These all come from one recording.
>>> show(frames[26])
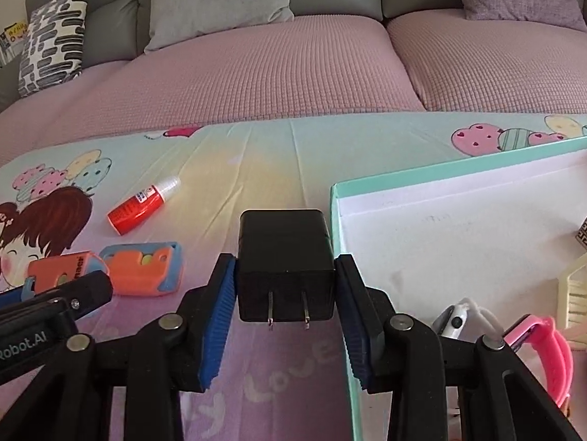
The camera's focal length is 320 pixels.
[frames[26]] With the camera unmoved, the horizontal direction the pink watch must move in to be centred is left.
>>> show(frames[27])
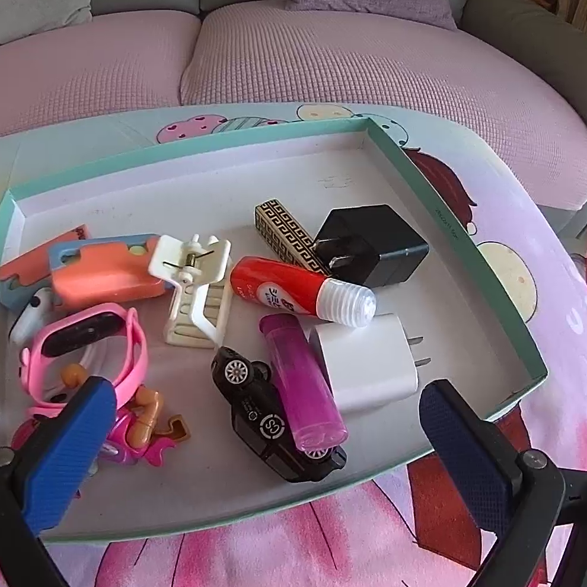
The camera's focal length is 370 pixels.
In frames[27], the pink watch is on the left.
